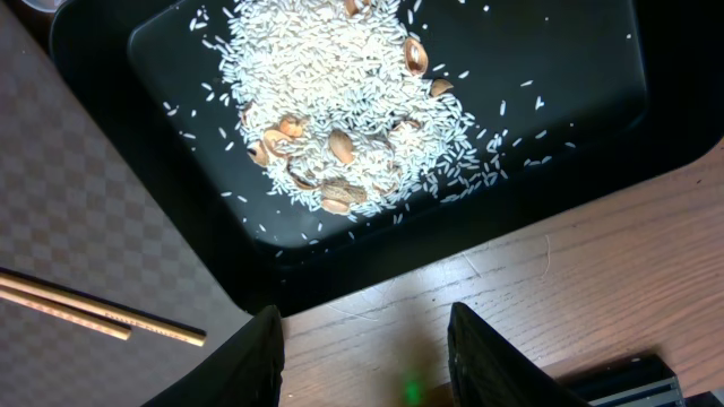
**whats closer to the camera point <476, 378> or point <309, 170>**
Point <476, 378> is nearer the lens.

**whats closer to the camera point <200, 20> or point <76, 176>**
Point <200, 20> is nearer the lens.

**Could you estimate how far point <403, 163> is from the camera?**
8.6 inches from the camera.

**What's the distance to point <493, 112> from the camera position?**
Somewhere near 8.1 inches.

